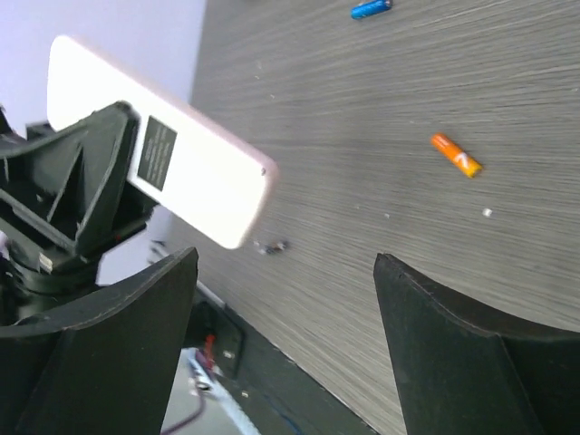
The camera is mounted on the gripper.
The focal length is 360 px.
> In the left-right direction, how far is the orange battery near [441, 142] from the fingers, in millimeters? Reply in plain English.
The sideways correction needed to align the end effector with the orange battery near [441, 142] is 111 millimeters right.
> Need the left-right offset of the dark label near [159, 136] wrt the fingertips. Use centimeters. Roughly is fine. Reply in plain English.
The lateral move that lines the hand up with the dark label near [159, 136] is 6 centimeters left.
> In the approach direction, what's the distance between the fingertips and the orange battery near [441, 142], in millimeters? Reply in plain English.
Looking down the gripper's axis, the fingertips are behind the orange battery near [441, 142] by 123 millimeters.
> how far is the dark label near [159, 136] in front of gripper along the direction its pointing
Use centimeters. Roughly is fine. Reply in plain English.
To be level with the dark label near [159, 136], the gripper must still advance 6 centimeters.
